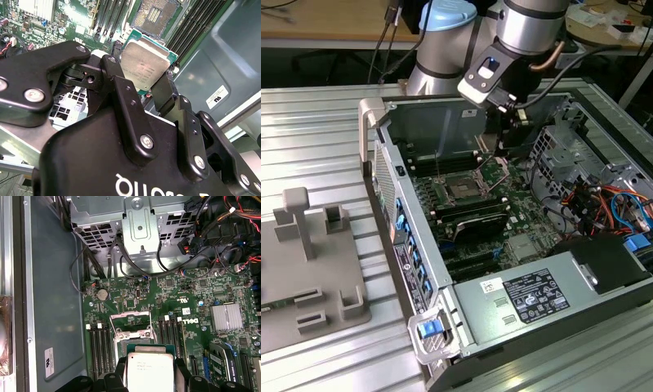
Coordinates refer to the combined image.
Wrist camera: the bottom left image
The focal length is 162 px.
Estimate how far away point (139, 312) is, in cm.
28.9
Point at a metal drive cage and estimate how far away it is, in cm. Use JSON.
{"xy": [138, 221], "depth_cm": 22.1}
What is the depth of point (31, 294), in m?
0.152
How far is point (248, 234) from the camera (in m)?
0.221
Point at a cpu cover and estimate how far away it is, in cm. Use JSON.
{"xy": [132, 321], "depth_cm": 28.9}
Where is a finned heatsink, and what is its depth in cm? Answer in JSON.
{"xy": [226, 316], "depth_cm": 26.6}
